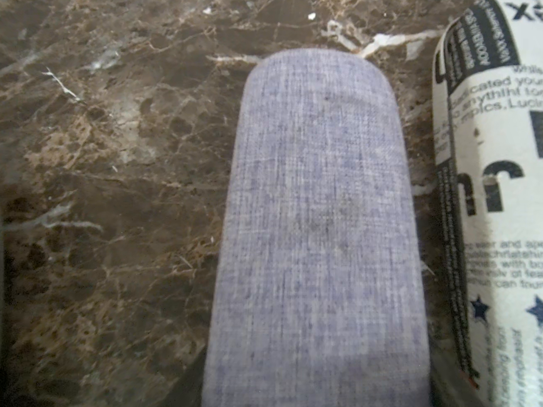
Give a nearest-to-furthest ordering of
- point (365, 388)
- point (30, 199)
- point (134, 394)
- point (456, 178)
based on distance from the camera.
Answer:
point (365, 388)
point (456, 178)
point (134, 394)
point (30, 199)

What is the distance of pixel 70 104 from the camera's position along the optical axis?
15.1 cm

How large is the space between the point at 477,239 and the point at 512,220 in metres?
0.01

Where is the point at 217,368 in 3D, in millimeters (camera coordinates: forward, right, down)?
(70, -12, 36)

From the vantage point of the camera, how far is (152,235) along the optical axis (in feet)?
0.43

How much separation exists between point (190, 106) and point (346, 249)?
0.10m

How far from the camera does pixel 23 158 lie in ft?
0.49

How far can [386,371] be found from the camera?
0.07 metres

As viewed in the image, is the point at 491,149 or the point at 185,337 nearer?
the point at 491,149

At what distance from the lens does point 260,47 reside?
0.465 feet

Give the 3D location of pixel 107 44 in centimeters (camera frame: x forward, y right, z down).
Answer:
(15.5, -8.1, -7.6)

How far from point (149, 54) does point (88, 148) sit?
0.05 metres

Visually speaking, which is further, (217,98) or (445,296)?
(217,98)

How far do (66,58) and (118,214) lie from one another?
0.274ft

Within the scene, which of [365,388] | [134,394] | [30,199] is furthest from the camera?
[30,199]

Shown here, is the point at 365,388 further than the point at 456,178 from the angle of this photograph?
No

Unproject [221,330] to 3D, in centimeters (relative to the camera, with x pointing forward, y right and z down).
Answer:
(7.2, -1.1, 2.8)

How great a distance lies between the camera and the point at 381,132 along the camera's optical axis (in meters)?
0.09

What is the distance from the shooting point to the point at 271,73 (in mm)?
99

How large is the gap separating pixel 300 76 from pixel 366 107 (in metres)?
0.03

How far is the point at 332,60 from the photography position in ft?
0.32

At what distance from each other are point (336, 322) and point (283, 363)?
0.01m

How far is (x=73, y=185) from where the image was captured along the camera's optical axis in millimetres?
143
